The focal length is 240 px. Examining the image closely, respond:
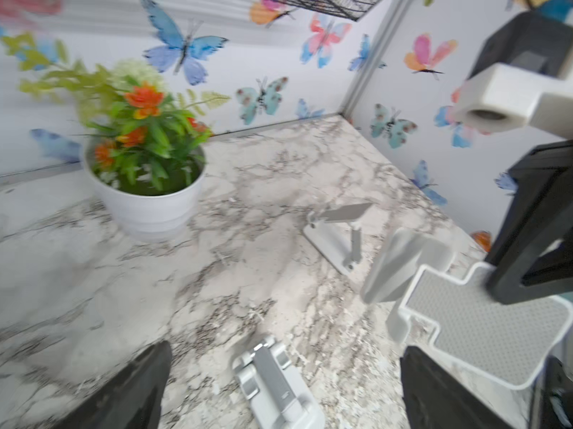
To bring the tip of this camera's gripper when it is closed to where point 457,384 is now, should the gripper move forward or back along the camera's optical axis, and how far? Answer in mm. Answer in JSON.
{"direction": "back", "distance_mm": 21}

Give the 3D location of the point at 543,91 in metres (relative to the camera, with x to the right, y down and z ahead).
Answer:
(0.114, -0.051, 0.111)

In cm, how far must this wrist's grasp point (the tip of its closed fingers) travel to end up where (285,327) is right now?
26.6

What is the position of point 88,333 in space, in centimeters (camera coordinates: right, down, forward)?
(-22.0, 12.4, 26.0)

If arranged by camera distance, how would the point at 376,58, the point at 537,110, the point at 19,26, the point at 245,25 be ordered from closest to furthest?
the point at 537,110 < the point at 19,26 < the point at 245,25 < the point at 376,58

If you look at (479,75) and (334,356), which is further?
(334,356)

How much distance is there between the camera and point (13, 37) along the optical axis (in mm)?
264

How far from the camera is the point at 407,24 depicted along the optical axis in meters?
0.652

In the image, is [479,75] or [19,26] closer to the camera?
[479,75]

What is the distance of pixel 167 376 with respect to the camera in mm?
93

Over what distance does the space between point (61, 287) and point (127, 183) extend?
144mm

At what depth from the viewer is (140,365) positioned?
7.6 centimetres

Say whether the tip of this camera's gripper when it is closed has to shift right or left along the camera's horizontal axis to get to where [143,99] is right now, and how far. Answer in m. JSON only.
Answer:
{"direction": "left", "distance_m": 0.123}

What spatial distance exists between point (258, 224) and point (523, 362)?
0.350 m

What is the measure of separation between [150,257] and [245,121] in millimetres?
383

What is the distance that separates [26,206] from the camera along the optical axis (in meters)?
0.312

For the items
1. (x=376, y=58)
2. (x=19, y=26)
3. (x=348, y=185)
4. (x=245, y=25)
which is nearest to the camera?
(x=19, y=26)

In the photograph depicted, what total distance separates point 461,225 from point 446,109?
30.8 cm

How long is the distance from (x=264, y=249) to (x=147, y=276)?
0.175m

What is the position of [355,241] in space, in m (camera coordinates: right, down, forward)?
(0.119, 0.045, 0.418)

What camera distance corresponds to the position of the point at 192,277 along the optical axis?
13.22 inches

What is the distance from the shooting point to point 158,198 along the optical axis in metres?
0.255

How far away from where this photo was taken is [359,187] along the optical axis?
2.025 feet

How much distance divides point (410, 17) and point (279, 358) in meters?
0.807

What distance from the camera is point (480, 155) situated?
633 millimetres

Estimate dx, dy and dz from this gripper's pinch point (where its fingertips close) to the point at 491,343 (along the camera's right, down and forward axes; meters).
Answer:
(0.128, 0.023, 0.055)
